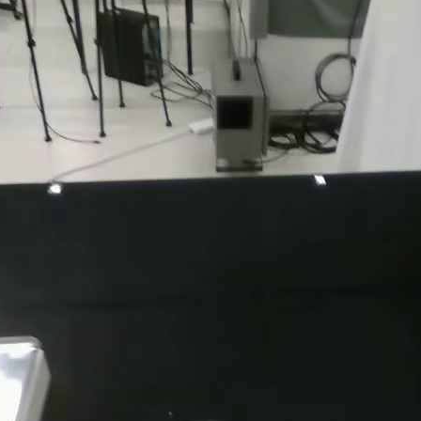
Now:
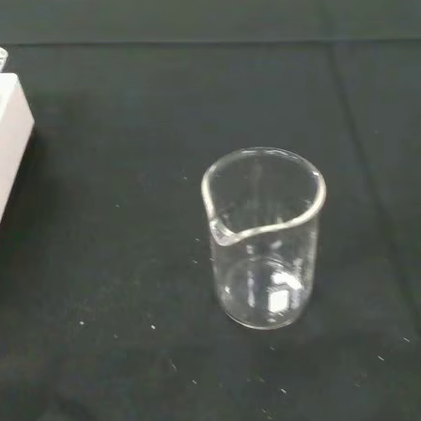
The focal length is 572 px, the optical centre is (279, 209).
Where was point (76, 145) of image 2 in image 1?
[76, 393]
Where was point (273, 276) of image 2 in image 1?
out of view
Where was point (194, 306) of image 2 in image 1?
out of view
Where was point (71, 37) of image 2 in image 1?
[72, 294]
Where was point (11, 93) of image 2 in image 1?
[37, 368]
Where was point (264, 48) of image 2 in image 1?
[210, 297]
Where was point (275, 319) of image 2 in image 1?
out of view
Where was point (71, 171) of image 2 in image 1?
[74, 416]
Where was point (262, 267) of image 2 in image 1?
out of view
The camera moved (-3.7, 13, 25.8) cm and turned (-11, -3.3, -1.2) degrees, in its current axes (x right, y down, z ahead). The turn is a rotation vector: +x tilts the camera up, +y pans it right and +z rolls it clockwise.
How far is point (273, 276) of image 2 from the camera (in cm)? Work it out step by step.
Same point in image 1: out of view, so can't triangulate
Estimated depth ~ 33.1 cm
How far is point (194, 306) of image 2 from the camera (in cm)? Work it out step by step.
Same point in image 1: out of view, so can't triangulate
Estimated depth ~ 37.0 cm
